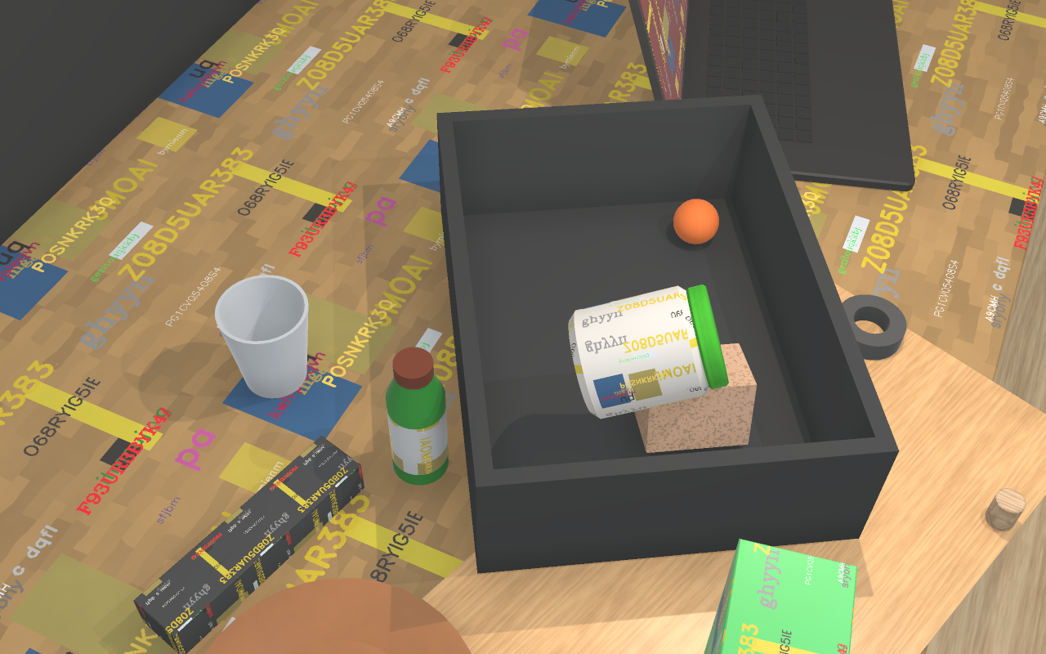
- How wide does the hand have to open to take the bottle? (in cm) Number only.
= 4.4
- Give your best guess for how wide the jar is. (in cm) Number only.
= 10.5
- As seen in the photo, which lies farther from the camera: the jar or the laptop?
= laptop
